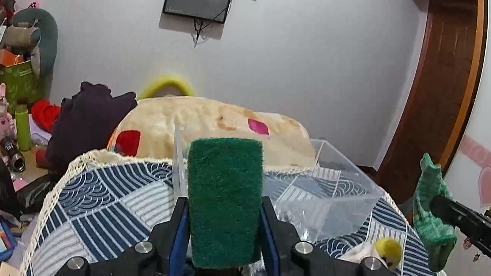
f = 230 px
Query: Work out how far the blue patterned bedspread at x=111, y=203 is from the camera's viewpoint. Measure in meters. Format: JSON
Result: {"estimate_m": 0.259}
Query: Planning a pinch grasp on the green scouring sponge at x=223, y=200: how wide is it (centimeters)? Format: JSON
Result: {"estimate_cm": 3.2}
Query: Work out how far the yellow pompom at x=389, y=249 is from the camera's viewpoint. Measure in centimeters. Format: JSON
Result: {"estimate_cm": 20.2}
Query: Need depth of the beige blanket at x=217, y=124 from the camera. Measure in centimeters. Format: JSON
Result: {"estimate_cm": 76.0}
